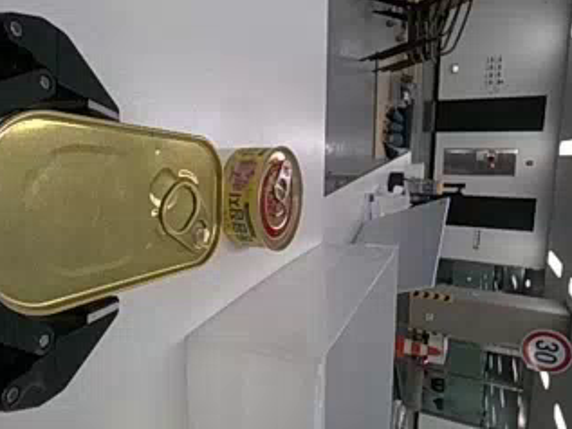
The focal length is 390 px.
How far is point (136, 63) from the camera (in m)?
0.215
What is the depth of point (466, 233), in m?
9.719
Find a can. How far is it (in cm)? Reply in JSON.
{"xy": [262, 170], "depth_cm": 26.0}
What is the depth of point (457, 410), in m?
10.524
